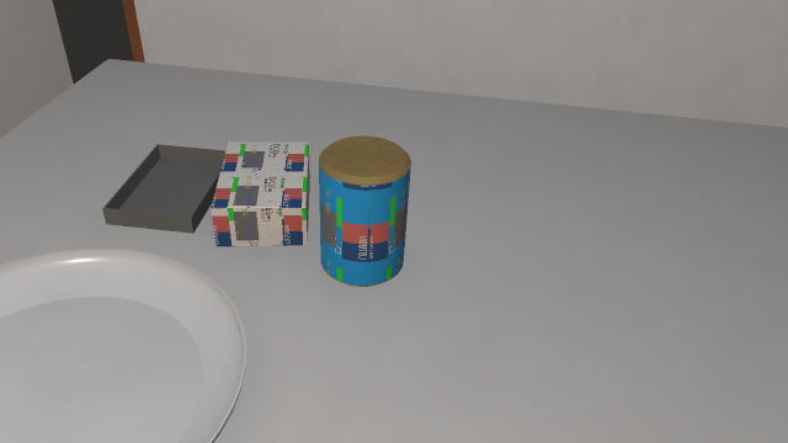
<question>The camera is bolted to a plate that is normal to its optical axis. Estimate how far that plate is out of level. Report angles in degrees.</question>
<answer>55</answer>
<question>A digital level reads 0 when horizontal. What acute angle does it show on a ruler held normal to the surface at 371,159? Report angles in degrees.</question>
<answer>90</answer>
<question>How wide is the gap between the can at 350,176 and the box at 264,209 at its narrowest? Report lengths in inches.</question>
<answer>0.7</answer>
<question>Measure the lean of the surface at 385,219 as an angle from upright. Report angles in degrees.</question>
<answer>0</answer>
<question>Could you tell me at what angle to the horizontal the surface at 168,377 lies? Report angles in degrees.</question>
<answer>0</answer>
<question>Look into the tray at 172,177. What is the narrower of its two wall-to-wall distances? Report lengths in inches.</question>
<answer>3.2</answer>
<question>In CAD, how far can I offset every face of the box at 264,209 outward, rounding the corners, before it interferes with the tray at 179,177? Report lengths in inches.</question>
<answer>0.2</answer>
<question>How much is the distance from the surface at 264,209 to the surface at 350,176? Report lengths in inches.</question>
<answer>4.5</answer>
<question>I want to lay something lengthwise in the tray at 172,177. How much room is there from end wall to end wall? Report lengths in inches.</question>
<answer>4.8</answer>
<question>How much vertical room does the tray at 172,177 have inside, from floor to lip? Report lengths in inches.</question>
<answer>0.6</answer>
